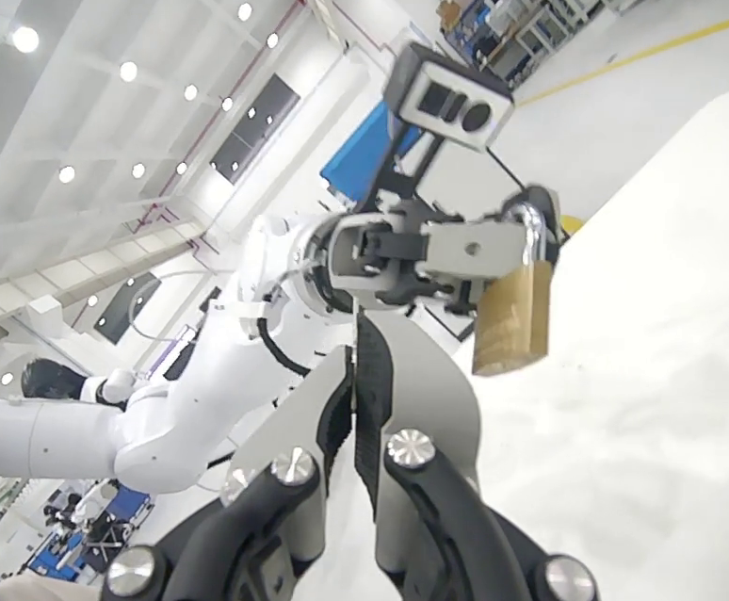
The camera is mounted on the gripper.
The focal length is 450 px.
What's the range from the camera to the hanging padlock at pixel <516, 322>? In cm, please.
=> approximately 16.2 centimetres
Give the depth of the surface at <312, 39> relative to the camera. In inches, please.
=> approximately 240.5 inches
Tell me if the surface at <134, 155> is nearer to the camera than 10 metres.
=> yes
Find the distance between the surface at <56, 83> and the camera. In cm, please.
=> approximately 357.7 centimetres
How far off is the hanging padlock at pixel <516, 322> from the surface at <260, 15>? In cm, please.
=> approximately 650.8 centimetres
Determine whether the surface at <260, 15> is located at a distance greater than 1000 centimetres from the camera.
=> no
